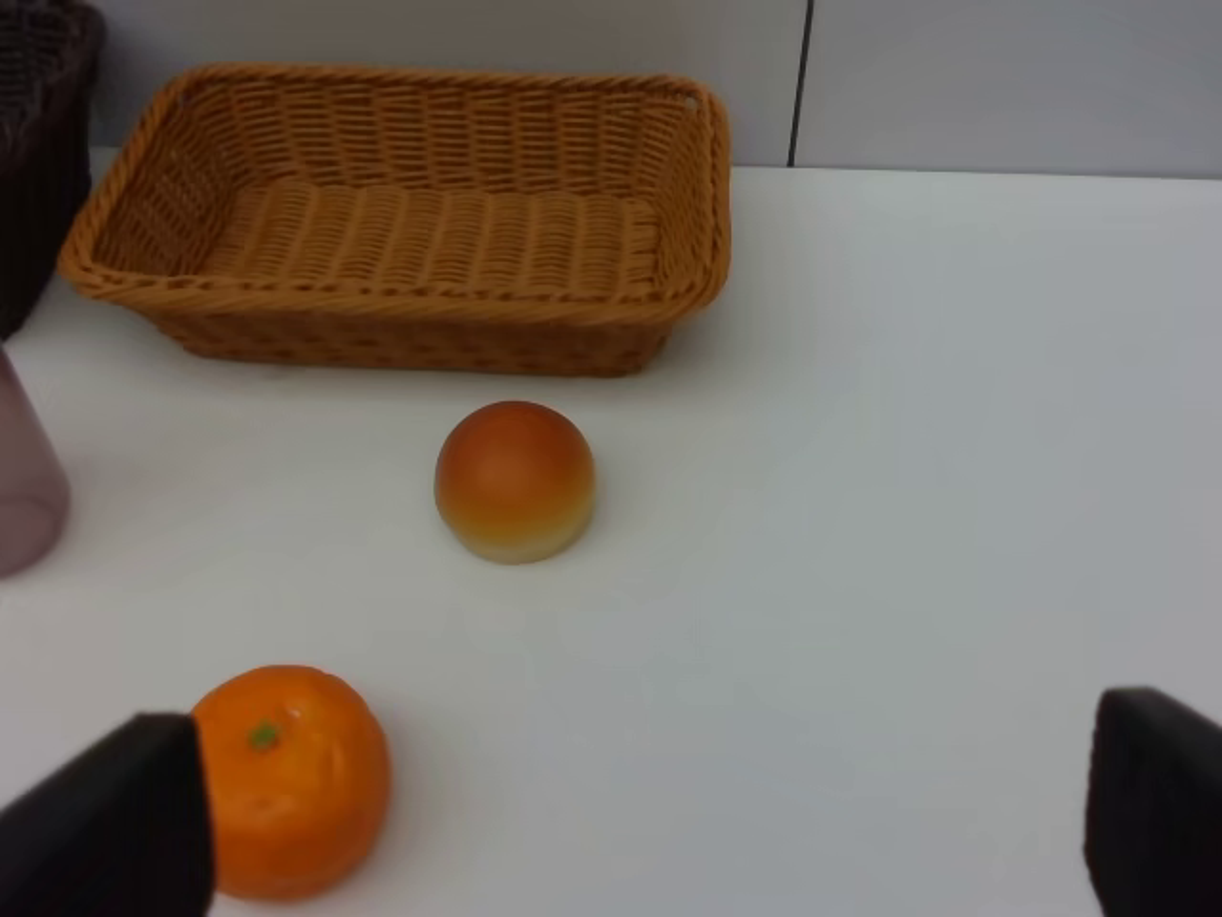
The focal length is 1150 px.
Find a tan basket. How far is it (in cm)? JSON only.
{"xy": [291, 214], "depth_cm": 59.7}
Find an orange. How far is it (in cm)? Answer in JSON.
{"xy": [294, 744], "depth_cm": 34.3}
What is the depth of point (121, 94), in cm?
63.1
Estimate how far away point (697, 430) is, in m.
0.506
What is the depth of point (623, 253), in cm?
57.4
